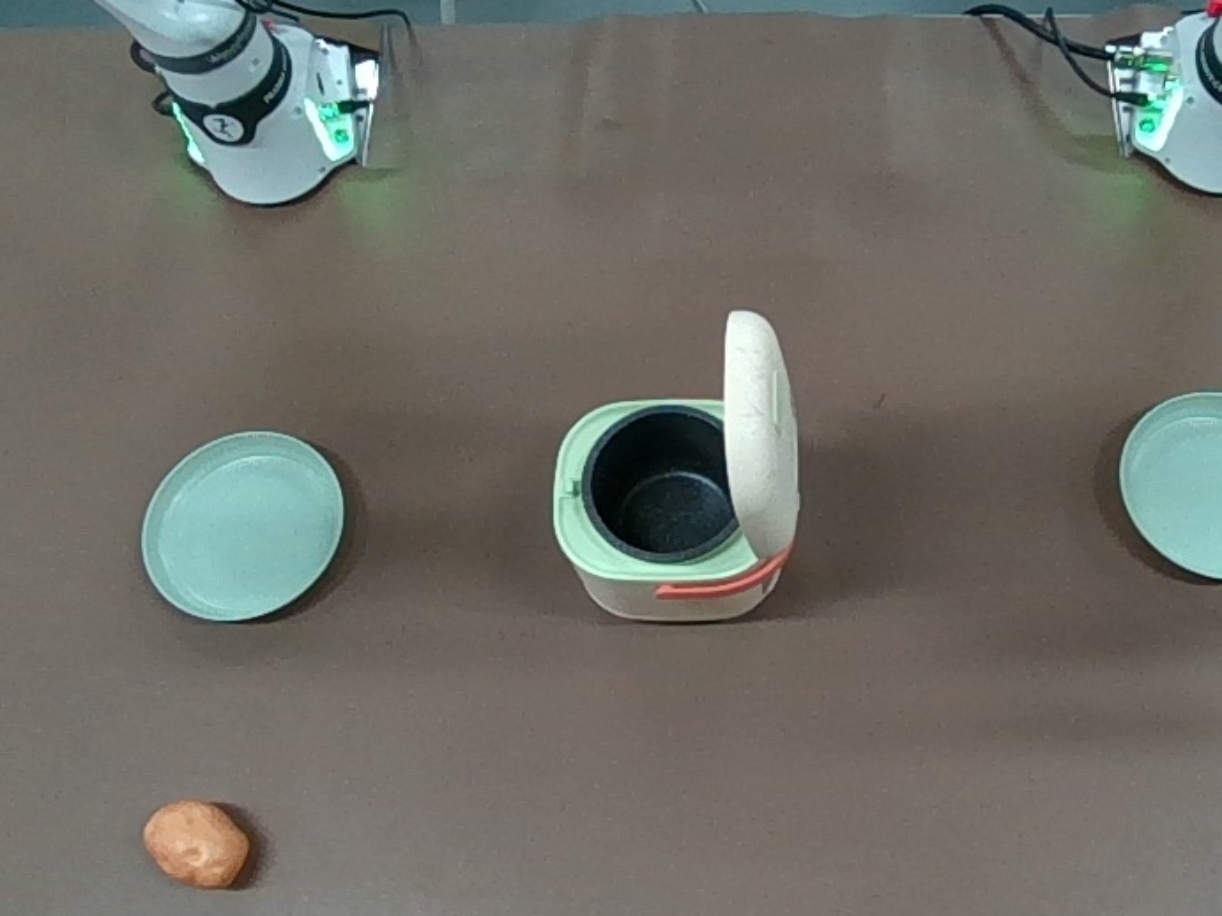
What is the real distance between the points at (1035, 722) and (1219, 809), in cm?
17.6
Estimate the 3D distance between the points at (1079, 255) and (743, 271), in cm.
36.3
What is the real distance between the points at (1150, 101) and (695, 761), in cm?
87.2
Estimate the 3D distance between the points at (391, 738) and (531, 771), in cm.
13.5
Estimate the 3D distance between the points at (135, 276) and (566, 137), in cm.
49.3
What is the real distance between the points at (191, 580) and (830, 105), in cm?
84.9
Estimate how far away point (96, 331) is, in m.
1.243
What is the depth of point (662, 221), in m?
1.264
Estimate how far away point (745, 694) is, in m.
1.087
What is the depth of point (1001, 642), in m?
1.101
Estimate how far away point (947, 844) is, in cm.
103.6
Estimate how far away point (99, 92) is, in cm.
135.1
